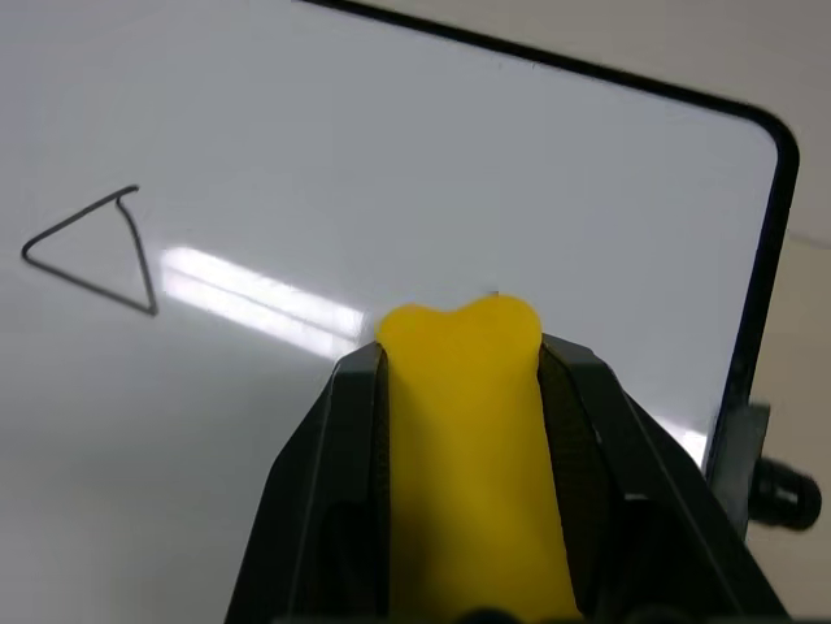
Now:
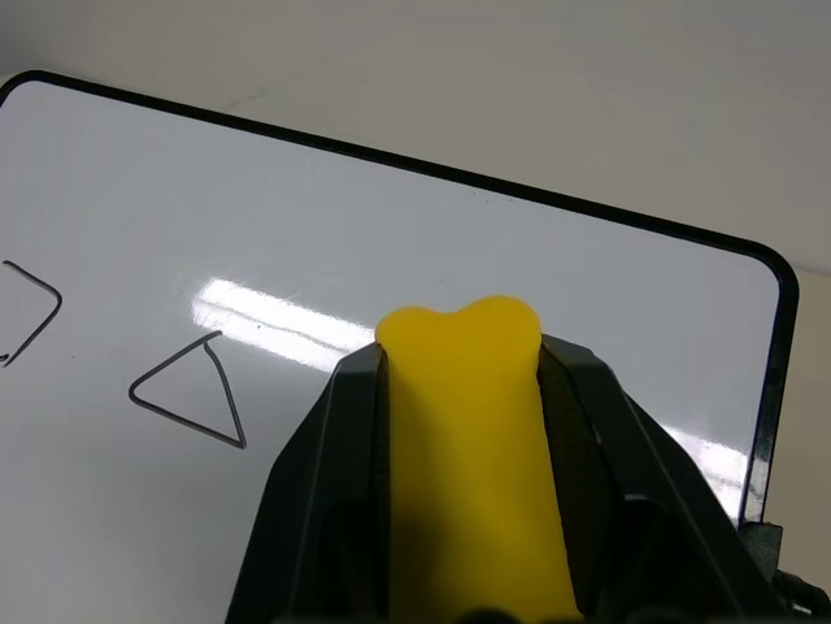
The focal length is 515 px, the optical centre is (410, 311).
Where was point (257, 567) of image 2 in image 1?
on the gripper
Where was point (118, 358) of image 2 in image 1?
out of view
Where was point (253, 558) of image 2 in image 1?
on the gripper
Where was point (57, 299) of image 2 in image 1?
out of view
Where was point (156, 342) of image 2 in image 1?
out of view
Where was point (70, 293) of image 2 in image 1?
out of view
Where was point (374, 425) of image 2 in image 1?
on the gripper
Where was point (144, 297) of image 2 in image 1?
out of view
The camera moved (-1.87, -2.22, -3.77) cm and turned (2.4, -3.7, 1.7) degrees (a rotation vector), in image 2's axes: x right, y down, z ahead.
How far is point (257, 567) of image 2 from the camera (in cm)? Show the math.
In image 1: it moves with the camera, so can't triangulate
Depth by eye ≈ 5.7 cm
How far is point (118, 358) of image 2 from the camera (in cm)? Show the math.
In image 1: out of view, so can't triangulate
Depth by eye ≈ 16.2 cm
